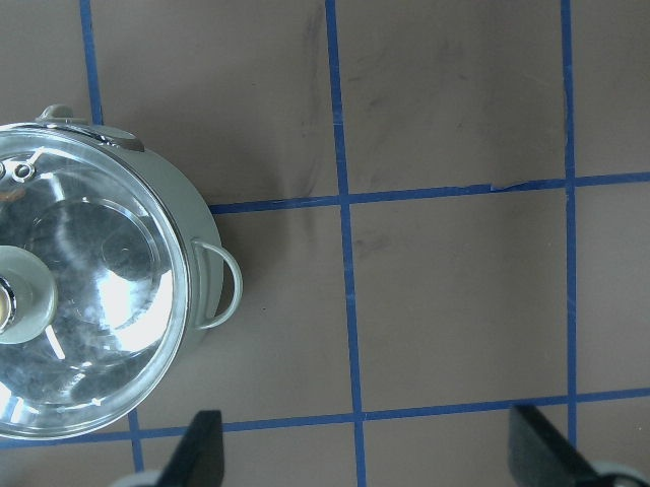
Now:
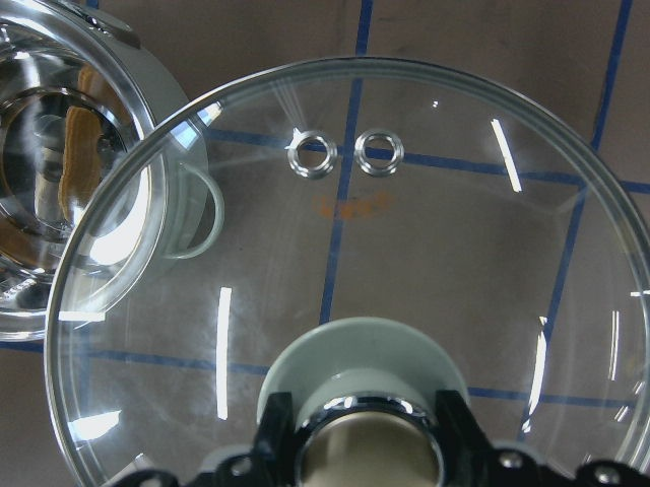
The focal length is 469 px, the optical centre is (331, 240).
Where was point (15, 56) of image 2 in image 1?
[39, 177]
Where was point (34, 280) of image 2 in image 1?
[83, 374]
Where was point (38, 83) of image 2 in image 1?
[62, 197]
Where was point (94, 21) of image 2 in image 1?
[103, 138]
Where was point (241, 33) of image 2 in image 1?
[229, 118]
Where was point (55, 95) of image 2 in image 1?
[78, 205]
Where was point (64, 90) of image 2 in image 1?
[85, 199]
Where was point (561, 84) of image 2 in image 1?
[524, 102]
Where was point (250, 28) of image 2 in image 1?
[236, 112]
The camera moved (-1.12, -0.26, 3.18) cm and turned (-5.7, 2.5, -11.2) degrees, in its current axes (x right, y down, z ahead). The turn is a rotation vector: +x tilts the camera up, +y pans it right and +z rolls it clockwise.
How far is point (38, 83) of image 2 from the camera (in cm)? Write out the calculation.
In image 1: (62, 197)
Lens distortion: small
With the camera's turn undone = (62, 197) rotated by (5.7, -2.5, 11.2) degrees = (47, 92)
Shift in x = 47 - 38 = 9 px, too small to triangulate
Estimated depth ~ 37.6 cm
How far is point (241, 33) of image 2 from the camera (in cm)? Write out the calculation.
In image 1: (229, 118)
Lens distortion: small
With the camera's turn undone = (229, 118) rotated by (5.7, -2.5, 11.2) degrees = (235, 45)
Shift in y = 45 - 33 = 12 px
Pixels from centre = 45 - 240 = -195 px
Depth = (focal length * move down - pixels from centre * move ahead) / shift = (469 * (-0.26) - (-195) * 3.18) / 12 = (-121.94 - (-620.1)) / 12 = 498.16 / 12 = 41.5 cm
